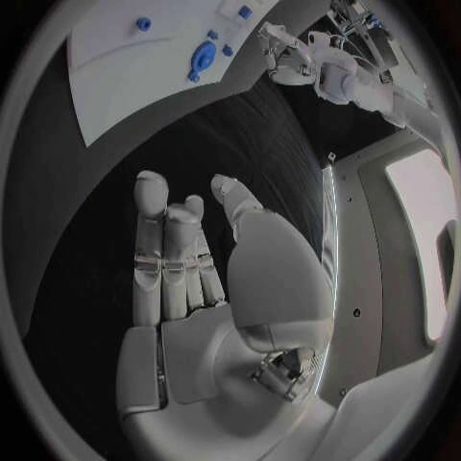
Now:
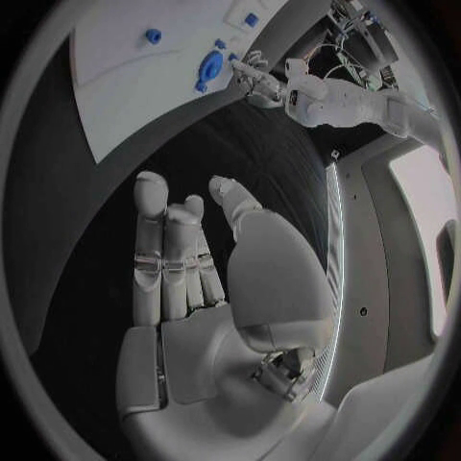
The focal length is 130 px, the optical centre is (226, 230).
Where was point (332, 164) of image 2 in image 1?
[328, 166]
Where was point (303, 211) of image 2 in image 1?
[297, 211]
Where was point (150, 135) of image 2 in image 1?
[142, 123]
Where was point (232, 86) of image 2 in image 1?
[226, 80]
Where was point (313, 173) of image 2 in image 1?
[309, 174]
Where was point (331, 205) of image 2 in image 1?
[327, 206]
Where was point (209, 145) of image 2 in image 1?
[204, 140]
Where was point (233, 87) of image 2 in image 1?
[227, 81]
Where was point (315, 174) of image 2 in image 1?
[311, 175]
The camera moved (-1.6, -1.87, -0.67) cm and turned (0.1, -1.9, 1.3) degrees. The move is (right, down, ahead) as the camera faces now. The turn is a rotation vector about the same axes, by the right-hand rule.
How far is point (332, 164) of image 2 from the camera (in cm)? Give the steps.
Match in image 1: (328, 166)
Lens distortion: too large to triangulate
Depth ≈ 224.3 cm
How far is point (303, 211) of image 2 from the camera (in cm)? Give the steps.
Match in image 1: (297, 211)
Lens distortion: too large to triangulate
Depth ≈ 119.0 cm
